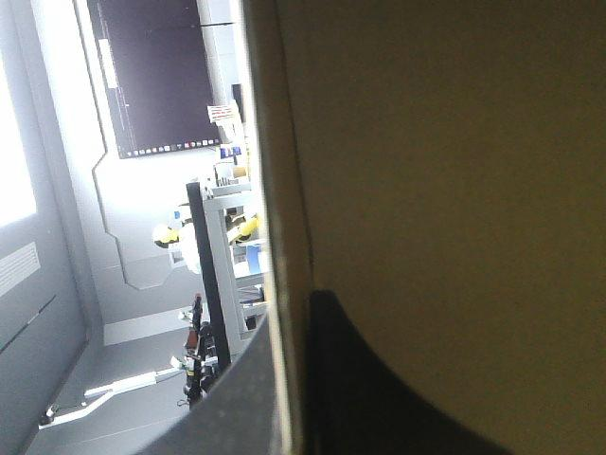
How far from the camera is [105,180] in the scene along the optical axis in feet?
14.045

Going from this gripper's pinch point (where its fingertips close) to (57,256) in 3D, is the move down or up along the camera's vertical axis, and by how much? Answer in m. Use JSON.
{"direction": "down", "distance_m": 0.424}

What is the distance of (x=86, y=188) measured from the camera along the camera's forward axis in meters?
4.263

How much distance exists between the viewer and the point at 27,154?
12.722ft

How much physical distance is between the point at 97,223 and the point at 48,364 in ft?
4.063

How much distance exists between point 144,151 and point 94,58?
2.927 feet

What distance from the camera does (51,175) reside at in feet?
13.684

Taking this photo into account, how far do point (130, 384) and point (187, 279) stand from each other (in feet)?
8.495

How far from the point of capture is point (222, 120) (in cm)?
442.5

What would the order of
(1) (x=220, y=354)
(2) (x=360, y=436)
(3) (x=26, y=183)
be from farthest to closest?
1. (3) (x=26, y=183)
2. (1) (x=220, y=354)
3. (2) (x=360, y=436)

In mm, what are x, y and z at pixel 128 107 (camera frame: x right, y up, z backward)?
(-1540, 872, -4249)

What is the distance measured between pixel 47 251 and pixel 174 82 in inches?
72.04

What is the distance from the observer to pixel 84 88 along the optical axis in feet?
13.604

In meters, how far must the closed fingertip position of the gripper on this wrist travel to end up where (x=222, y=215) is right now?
1.594

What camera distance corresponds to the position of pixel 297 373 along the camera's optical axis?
9.0 centimetres

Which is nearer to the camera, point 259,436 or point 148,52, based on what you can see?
point 259,436

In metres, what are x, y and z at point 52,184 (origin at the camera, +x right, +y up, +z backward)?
(-2.179, 0.176, -4.178)

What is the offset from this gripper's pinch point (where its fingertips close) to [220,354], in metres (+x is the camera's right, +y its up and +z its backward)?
(-0.290, -0.519, -1.596)

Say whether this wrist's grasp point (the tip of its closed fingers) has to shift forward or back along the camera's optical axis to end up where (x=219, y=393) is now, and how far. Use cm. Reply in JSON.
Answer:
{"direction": "back", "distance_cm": 4.5}

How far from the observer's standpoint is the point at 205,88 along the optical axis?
14.311 ft

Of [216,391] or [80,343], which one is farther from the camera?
[80,343]

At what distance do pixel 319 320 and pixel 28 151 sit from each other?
14.472ft

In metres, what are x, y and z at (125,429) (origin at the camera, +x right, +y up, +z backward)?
(-1.296, -1.686, -3.533)

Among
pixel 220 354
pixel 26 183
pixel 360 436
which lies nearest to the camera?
pixel 360 436

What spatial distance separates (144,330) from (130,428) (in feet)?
3.364

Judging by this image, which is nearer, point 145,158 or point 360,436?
point 360,436

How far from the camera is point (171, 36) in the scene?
13.906 ft
